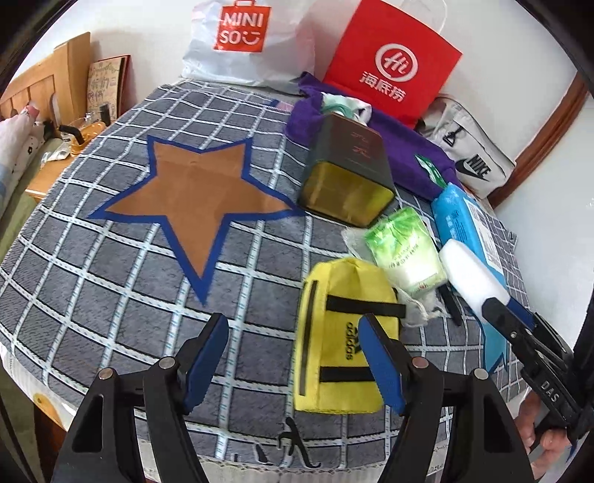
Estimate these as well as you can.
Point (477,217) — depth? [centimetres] 24.7 cm
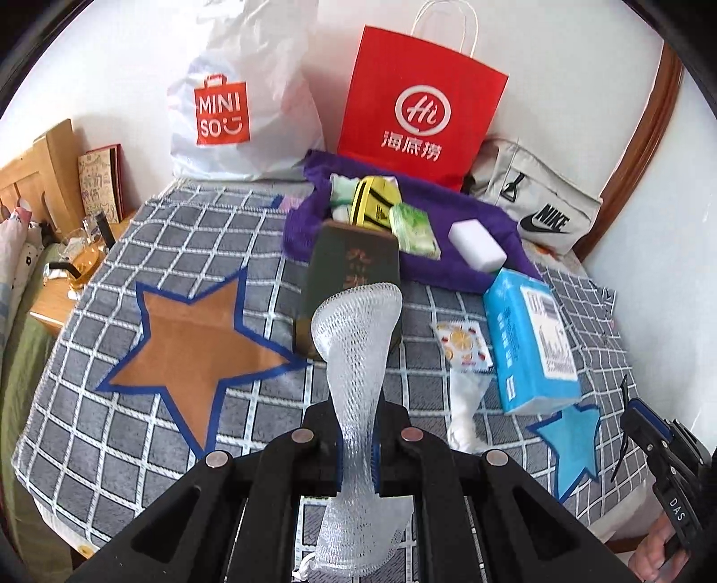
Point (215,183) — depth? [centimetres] 35.2 cm
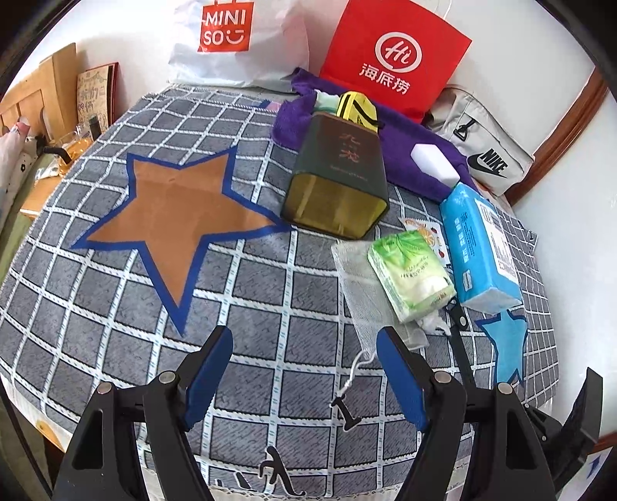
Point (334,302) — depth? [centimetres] 18.4 cm
